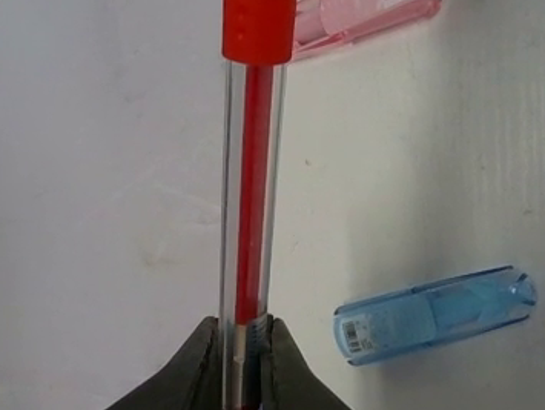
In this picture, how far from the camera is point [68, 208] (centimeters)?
41.9 cm
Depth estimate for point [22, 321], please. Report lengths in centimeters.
47.8 cm
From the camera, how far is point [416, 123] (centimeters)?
24.3 cm
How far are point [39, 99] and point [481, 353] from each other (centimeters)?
35.0 cm
